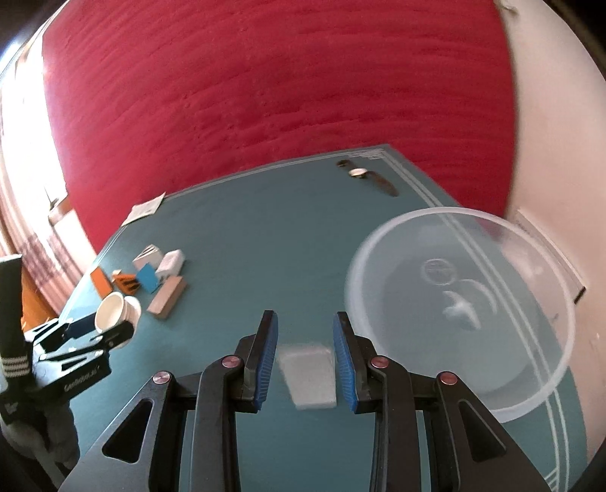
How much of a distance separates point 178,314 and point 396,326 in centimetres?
23.2

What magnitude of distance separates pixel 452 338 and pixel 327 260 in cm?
15.3

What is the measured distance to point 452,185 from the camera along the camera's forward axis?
580mm

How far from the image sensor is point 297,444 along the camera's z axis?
0.122m

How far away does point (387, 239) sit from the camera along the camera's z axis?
21.9 centimetres

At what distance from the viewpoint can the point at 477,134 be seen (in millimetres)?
472

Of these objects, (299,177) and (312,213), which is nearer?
(312,213)

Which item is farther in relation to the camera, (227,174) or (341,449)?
(227,174)

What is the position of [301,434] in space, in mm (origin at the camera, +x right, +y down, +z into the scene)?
(-2, 123, 128)

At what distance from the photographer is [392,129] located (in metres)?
0.504

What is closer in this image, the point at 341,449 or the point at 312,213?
the point at 341,449

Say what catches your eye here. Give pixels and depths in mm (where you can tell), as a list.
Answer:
- wristwatch [367, 176]: 397 mm
- clear plastic bowl [462, 303]
- small clear bag [309, 377]

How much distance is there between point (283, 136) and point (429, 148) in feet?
1.286

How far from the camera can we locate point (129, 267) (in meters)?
0.347

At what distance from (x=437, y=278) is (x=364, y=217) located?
13.7 cm

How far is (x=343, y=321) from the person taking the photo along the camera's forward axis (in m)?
0.103

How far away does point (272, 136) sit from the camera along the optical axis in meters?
0.529

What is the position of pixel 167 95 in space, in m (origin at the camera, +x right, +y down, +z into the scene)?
(-0.364, -0.430, 0.435)
